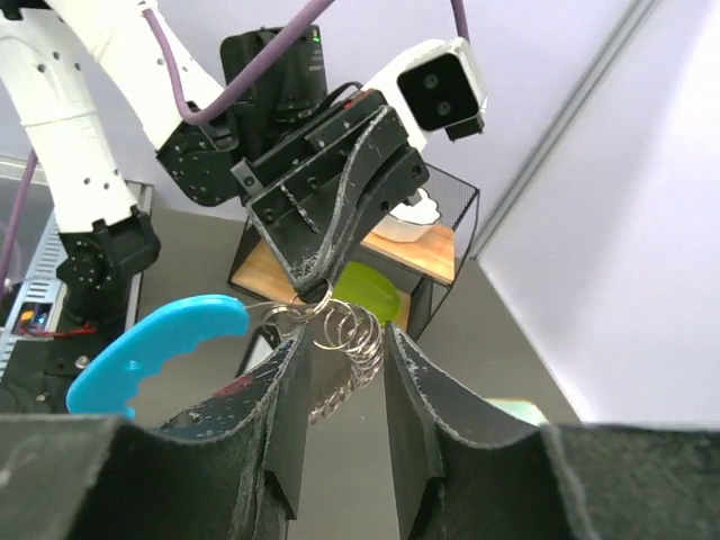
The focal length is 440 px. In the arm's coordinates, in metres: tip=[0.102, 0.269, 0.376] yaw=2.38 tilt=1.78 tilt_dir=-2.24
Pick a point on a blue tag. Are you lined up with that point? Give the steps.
Blue tag: pixel (158, 343)
Where the gripper would land if lowered vertically: below the picture
Offset right in the picture ≈ -0.062 m
Offset up in the picture ≈ 0.017 m
Picture right, in the arm's axes = (cos(yaw), sin(yaw)) = (cos(2.38), sin(2.38)) = (-0.724, 0.690)
Picture up, in the arm's axes = (-sin(yaw), cos(yaw)) = (-0.690, -0.724)
Move = offset right * picture right + offset up * picture up = -0.062 * (-0.724, 0.690) + 0.017 * (-0.690, -0.724) = (0.033, -0.055) m
Goal = tip + move = (0.102, 0.269) + (0.033, -0.055) = (0.135, 0.214) m
Distance to move = sqrt(0.033^2 + (-0.055)^2) = 0.064 m
Lined up (within 0.02 m)? 0.064 >= 0.02, so no
